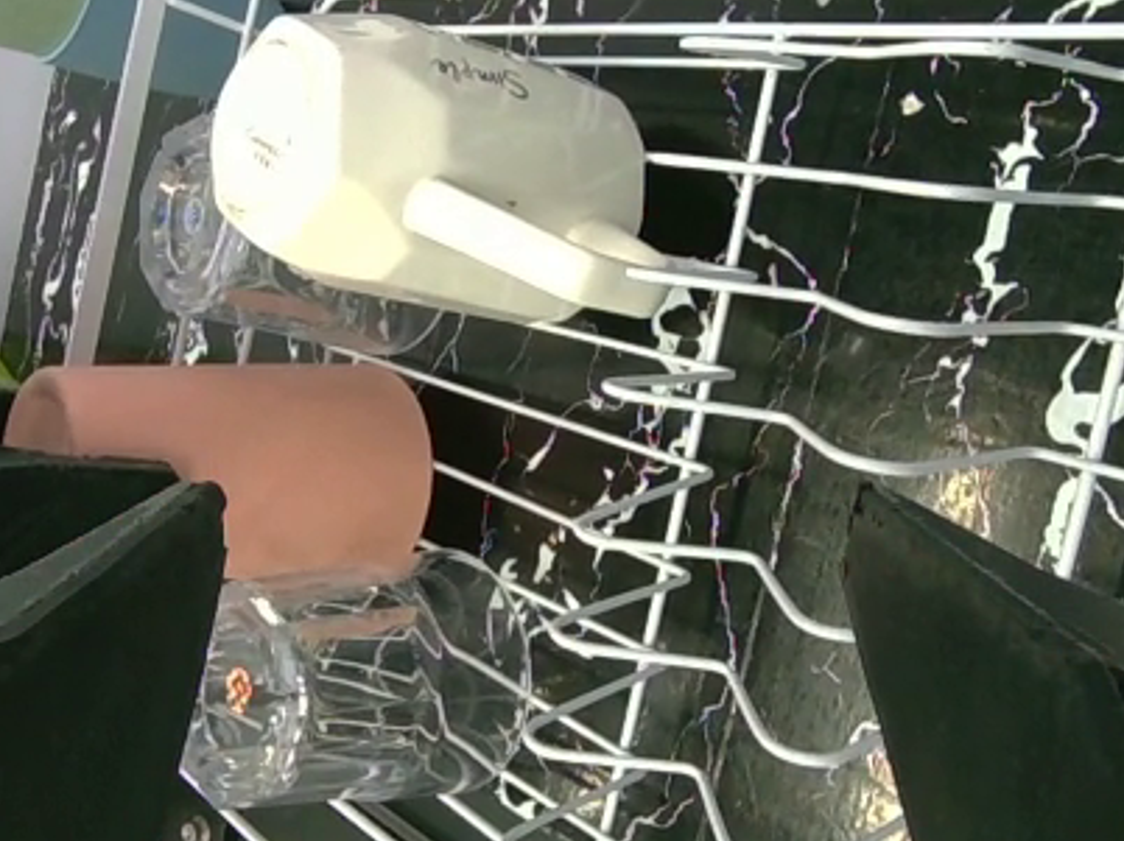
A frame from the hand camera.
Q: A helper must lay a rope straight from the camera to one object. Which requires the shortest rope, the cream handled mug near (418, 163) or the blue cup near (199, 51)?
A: the cream handled mug
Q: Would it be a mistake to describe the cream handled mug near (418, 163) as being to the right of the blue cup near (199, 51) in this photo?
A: no
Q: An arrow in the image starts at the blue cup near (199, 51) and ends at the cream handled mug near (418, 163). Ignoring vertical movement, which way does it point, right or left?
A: right
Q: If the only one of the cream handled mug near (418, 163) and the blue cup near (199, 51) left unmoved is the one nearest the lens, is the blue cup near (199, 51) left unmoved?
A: no
